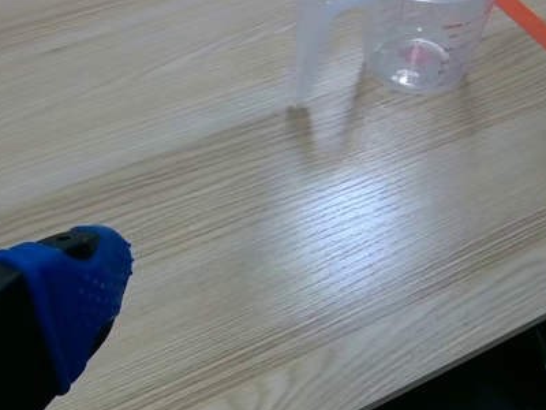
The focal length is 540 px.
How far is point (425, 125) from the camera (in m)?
0.36
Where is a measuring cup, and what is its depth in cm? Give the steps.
Pixel: (425, 11)
Edge pixels: (300, 7), (490, 7)
Size in pixels = 490 − 300 = 190 px
Physical size ≈ 11.2 cm
Depth = focal length × physical size / size in pixels = 540 × 11.2 / 190 = 31.8 cm
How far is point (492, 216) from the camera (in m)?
0.32
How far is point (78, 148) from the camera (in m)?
0.36
